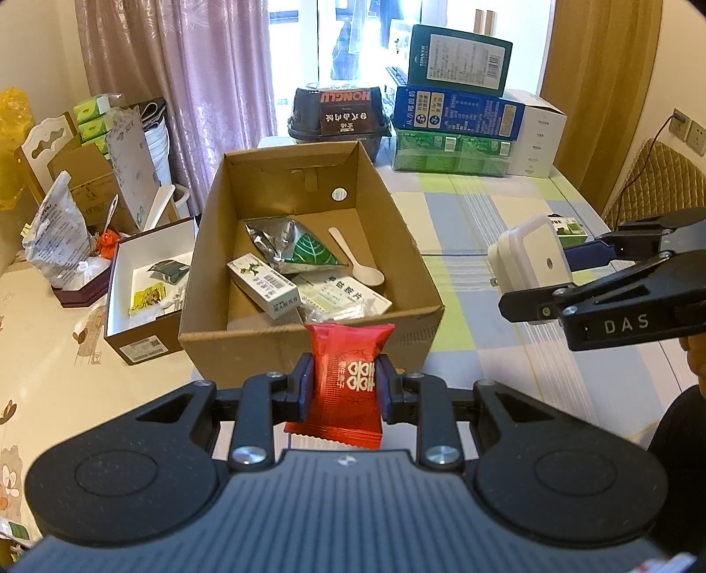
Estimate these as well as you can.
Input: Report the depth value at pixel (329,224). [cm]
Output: roughly 52.9 cm
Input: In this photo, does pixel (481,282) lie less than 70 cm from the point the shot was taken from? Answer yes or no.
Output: yes
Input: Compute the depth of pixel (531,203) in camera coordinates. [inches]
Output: roughly 23.9 in
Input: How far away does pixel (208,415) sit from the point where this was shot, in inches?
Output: roughly 3.2 in
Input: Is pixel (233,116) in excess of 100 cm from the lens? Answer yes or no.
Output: yes
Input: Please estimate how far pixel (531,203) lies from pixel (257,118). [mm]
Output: roughly 1381 mm
